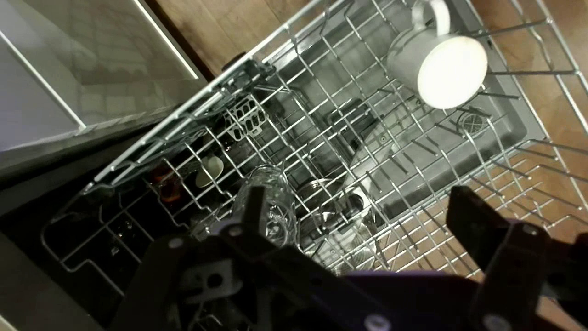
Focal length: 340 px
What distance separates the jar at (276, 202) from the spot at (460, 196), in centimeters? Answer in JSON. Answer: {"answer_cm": 24.1}
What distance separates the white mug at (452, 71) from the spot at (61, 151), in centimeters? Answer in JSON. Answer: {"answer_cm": 44.8}
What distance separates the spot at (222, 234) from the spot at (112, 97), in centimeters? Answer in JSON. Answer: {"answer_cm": 44.7}
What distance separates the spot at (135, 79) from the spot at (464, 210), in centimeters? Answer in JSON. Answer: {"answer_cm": 57.9}
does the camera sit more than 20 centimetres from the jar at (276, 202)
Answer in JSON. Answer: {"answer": true}
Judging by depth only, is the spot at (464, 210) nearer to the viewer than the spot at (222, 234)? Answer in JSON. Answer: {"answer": false}
